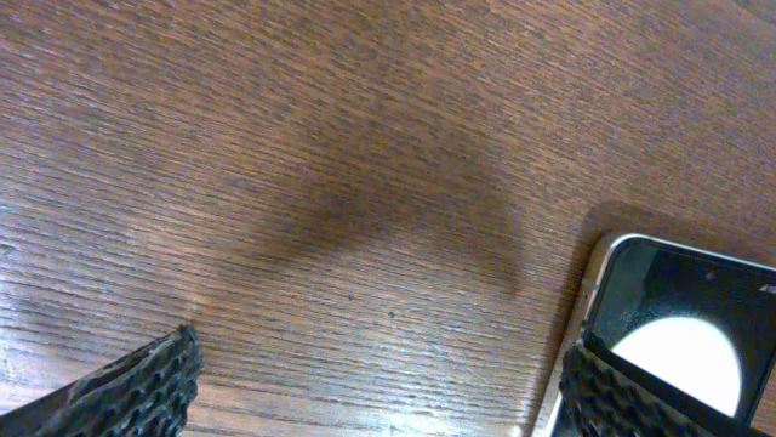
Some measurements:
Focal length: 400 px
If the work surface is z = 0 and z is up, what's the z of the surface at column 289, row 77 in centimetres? 0.0 cm
